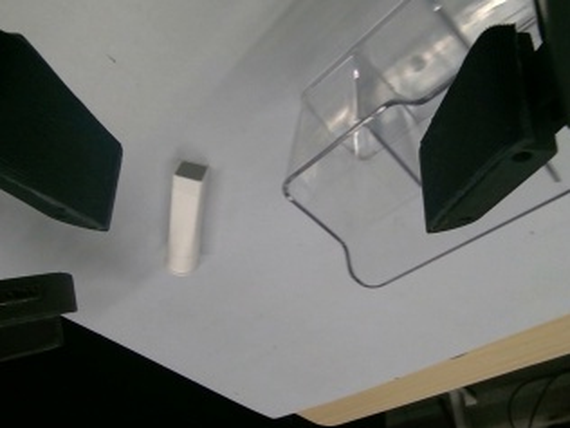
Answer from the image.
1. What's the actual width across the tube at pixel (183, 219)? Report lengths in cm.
2.1 centimeters
